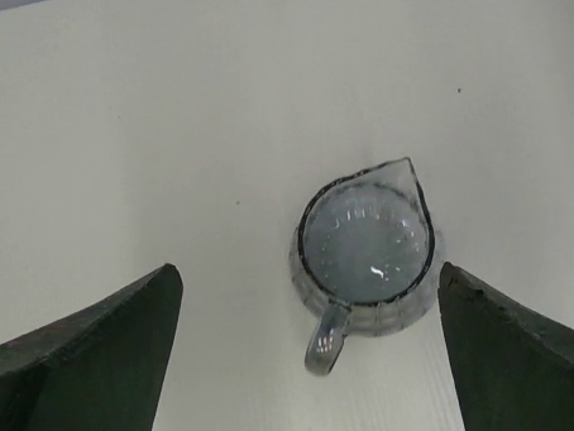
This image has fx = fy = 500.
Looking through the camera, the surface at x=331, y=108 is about 39.5 cm away.
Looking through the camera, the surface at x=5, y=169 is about 42.9 cm away.
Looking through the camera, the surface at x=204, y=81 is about 41.9 cm away.
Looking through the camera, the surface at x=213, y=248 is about 38.5 cm away.
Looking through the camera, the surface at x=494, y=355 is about 10.2 cm away.
